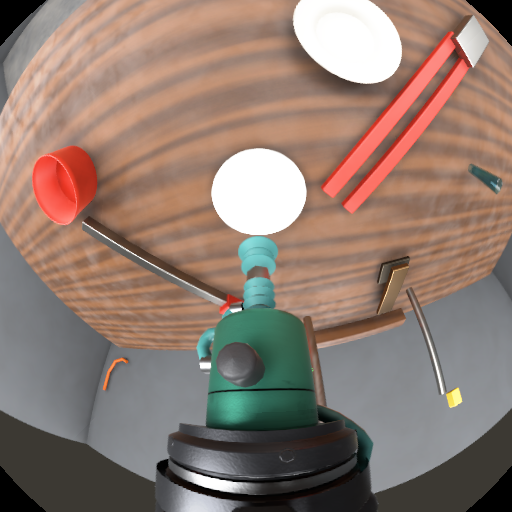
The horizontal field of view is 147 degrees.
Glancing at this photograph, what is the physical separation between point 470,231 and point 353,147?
0.354 m

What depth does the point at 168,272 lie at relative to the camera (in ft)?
0.911

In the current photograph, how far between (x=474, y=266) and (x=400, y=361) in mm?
731

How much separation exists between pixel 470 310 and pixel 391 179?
145.3 cm

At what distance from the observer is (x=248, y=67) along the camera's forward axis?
126 millimetres

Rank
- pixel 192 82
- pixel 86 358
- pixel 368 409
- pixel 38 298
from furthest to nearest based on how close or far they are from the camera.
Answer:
pixel 86 358 → pixel 38 298 → pixel 368 409 → pixel 192 82

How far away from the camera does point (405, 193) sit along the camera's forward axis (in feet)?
0.681

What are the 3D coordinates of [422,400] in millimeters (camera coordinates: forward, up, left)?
(560, -733, -844)

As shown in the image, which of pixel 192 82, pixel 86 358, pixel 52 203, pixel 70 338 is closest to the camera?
pixel 192 82

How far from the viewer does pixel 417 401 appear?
1.874 ft

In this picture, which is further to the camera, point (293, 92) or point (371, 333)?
point (371, 333)

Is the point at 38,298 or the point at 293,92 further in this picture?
the point at 38,298

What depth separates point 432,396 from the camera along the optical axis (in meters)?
0.545

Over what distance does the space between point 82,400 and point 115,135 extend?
1861 millimetres

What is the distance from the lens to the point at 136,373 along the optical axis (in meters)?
1.112

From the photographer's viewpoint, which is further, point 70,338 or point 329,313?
point 70,338

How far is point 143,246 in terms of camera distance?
0.265 metres

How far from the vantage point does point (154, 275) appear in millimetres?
306

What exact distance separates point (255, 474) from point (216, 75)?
0.243m

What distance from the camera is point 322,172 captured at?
0.199 m

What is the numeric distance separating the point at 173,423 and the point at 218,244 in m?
1.226

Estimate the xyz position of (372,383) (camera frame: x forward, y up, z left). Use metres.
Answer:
(0.752, -0.653, -0.597)

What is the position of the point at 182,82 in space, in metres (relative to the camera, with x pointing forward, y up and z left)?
(0.132, 0.168, 0.071)
